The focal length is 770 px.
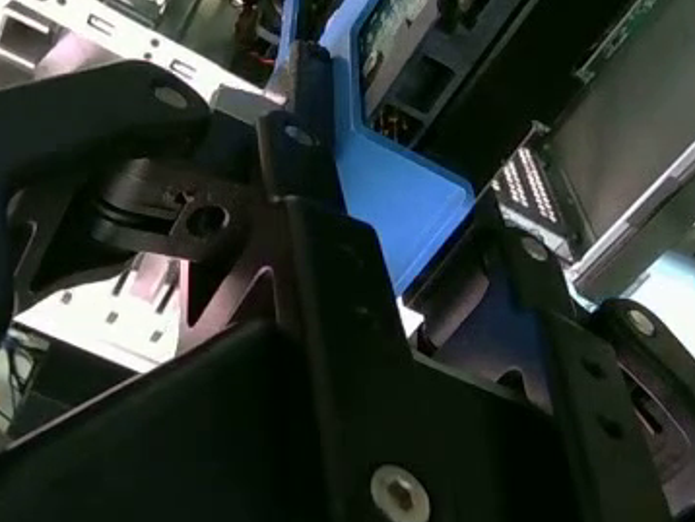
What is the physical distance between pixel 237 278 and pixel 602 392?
48mm

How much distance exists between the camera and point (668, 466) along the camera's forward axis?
113 mm

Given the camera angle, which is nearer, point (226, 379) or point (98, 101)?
point (226, 379)

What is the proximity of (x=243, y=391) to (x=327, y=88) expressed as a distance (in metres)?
0.08

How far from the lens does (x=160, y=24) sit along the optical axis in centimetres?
31.4

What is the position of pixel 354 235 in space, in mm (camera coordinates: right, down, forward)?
(1, -3, 96)

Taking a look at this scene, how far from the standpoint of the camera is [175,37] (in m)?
0.32

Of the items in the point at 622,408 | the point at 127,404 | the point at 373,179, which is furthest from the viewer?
the point at 373,179

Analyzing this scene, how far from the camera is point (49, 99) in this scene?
0.09 m

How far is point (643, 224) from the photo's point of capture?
1.201 ft

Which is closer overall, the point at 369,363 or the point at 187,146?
the point at 369,363

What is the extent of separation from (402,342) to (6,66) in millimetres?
482

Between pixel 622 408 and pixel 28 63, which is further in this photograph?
pixel 28 63

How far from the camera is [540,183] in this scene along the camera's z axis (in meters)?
0.47

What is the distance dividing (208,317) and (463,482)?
1.69 inches

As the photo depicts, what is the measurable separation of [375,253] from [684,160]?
295 mm

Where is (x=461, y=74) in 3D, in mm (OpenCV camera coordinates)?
(20, -33, 133)

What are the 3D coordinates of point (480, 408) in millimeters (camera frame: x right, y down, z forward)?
(15, 17, 90)

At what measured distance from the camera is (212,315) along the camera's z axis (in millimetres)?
106

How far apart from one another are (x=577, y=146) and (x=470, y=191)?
351mm

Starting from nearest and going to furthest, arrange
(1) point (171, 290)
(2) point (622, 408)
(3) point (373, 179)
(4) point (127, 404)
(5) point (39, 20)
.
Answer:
(4) point (127, 404) < (2) point (622, 408) < (3) point (373, 179) < (5) point (39, 20) < (1) point (171, 290)

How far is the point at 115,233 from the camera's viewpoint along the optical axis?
0.341 ft

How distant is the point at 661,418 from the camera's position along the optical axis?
115mm
